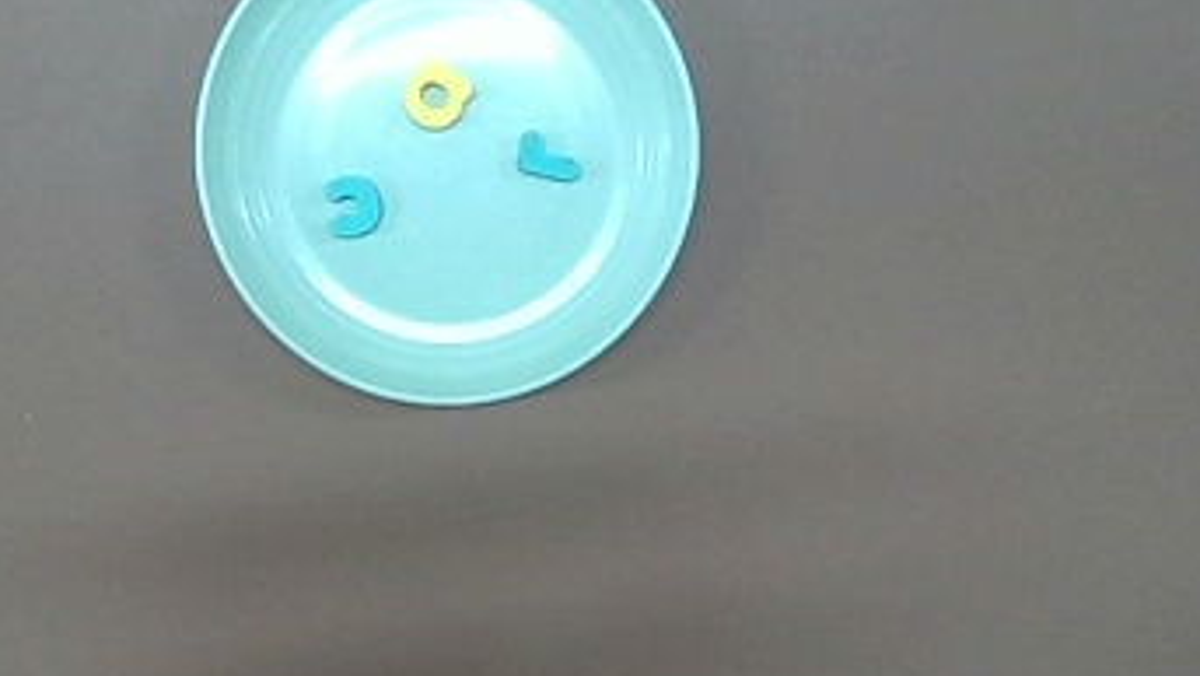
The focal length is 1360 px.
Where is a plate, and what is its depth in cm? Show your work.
Pixel: (446, 141)
Edge pixels: (197, 148), (697, 148)
Span in the image = 697 - 197 = 500 px
True span ≈ 19.7 cm
Depth = focal length * true span / span in the image = 1360 * 19.7 / 500 = 53.6 cm
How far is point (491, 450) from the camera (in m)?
0.578
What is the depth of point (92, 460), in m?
0.579
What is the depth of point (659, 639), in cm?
59.3
